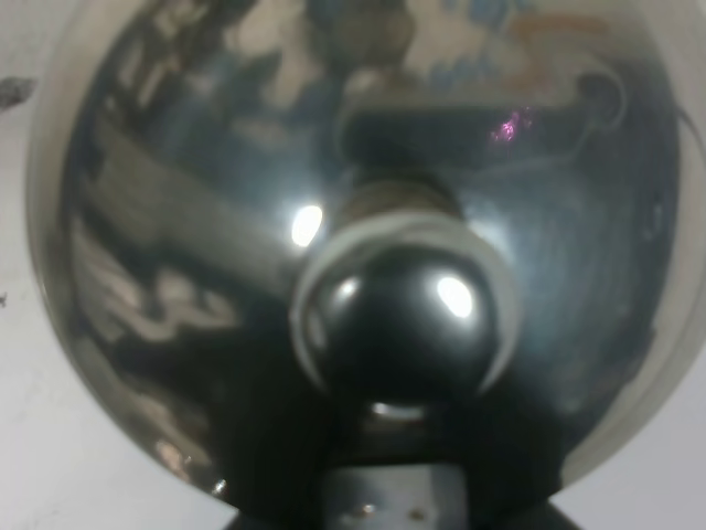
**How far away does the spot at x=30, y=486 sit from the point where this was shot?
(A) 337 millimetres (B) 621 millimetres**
(A) 337 millimetres

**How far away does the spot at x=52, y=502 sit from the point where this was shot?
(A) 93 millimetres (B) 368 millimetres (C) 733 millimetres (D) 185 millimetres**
(B) 368 millimetres

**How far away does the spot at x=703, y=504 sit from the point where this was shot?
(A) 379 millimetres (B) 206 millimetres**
(A) 379 millimetres

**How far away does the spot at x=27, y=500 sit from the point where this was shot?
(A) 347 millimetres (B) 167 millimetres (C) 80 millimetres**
(A) 347 millimetres

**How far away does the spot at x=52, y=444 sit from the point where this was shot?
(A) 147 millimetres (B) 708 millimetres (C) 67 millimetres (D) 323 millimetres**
(D) 323 millimetres

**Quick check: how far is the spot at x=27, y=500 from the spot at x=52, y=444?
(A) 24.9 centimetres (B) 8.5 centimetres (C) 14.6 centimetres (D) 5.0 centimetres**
(D) 5.0 centimetres

